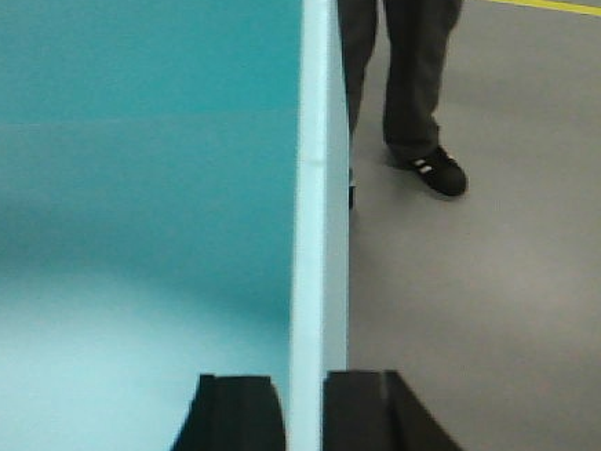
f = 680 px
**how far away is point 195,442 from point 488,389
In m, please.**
1.36 meters

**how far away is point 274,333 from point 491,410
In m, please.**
1.20 meters

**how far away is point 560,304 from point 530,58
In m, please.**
0.93 meters

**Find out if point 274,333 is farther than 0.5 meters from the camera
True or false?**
False

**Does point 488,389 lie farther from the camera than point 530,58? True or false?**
False

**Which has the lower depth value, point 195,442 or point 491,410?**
Point 195,442

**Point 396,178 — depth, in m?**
1.78 meters

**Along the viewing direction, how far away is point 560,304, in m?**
1.50 meters

